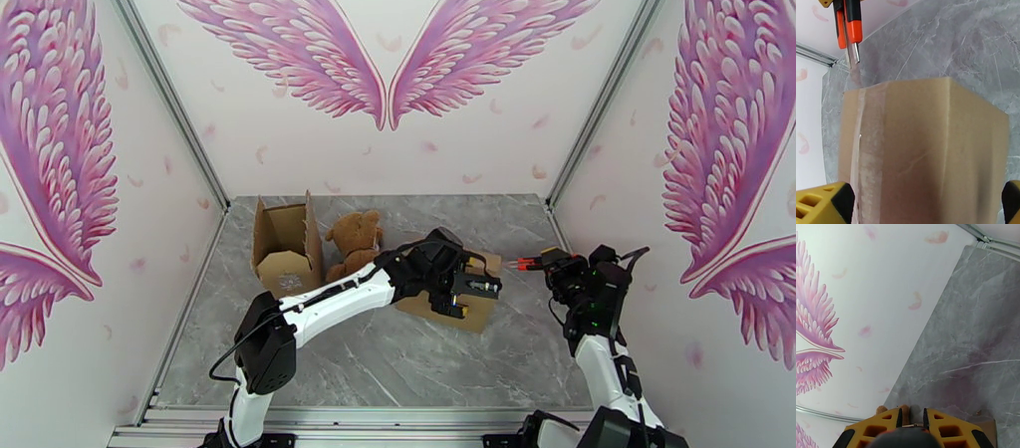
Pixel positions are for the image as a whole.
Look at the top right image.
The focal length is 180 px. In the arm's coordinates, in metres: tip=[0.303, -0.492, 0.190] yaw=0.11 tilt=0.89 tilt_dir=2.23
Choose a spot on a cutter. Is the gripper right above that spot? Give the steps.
Cutter: at (849, 25)
Going straight down, the gripper lands at: (997, 162)
Error right in the image ≈ -0.070 m
Error up in the image ≈ 0.123 m
Image right, in the arm's axes = (cos(yaw), sin(yaw)) = (cos(0.11), sin(0.11)) = (0.994, 0.110)
Image up, in the arm's axes = (-sin(yaw), cos(yaw)) = (-0.110, 0.994)
Move = error right * image right + error up * image up = -0.070 * (0.994, 0.110) + 0.123 * (-0.110, 0.994) = (-0.083, 0.115) m
Goal = tip + move = (0.303, -0.492) + (-0.083, 0.115) = (0.220, -0.377) m
Length of the move = sqrt((-0.083)^2 + 0.115^2) = 0.142 m
Lined up (within 0.02 m)? 0.142 >= 0.02, so no
